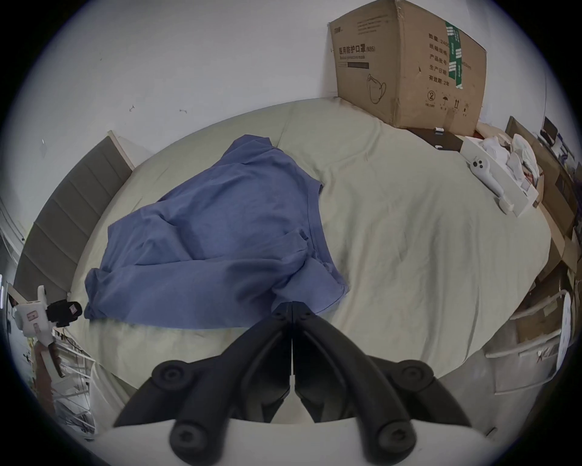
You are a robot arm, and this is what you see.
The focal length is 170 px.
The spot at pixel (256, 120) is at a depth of 642 mm.
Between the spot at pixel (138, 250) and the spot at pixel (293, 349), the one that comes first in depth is the spot at pixel (293, 349).
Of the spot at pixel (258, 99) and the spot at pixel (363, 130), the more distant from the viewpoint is the spot at pixel (258, 99).
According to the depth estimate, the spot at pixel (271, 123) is 576 mm from the camera.
